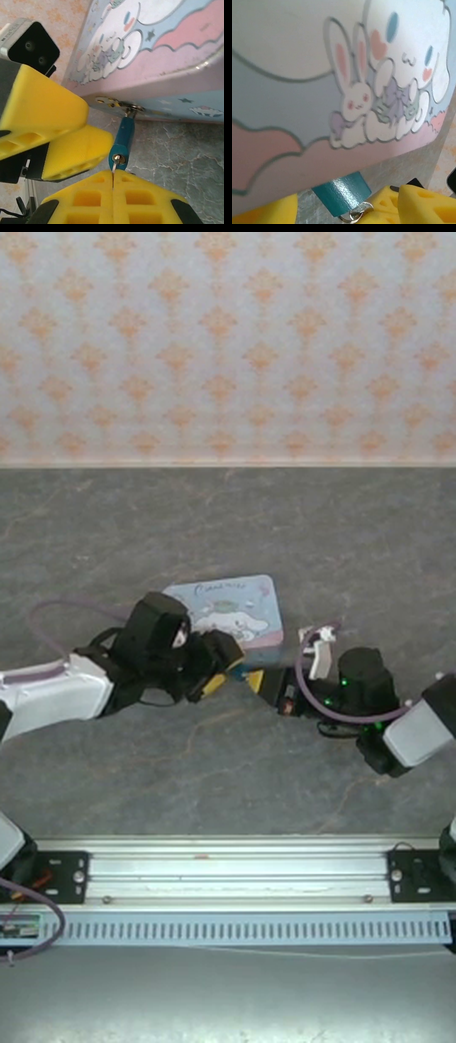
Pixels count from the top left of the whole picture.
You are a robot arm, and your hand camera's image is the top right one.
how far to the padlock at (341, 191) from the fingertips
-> 0.4 centimetres
